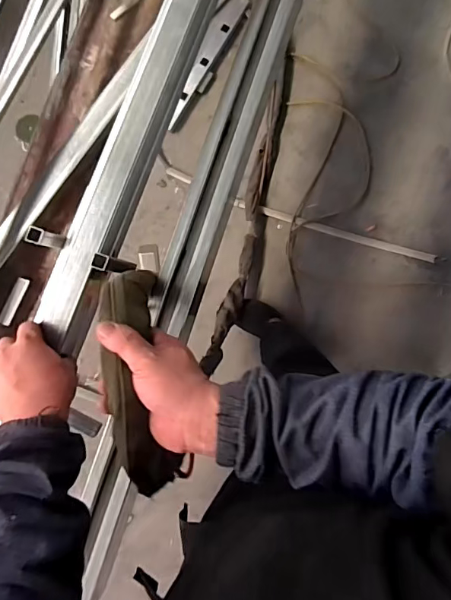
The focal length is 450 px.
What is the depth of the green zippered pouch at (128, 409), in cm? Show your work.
Endpoints: (118, 272), (160, 490)
True size ≈ 23.2 cm
Size in pixels = √((160 − 118)² + (490 − 272)²) = 222 px
Distance = focal length × true size ÷ size in pixels = 450 × 23.2 ÷ 222 = 47.0 cm
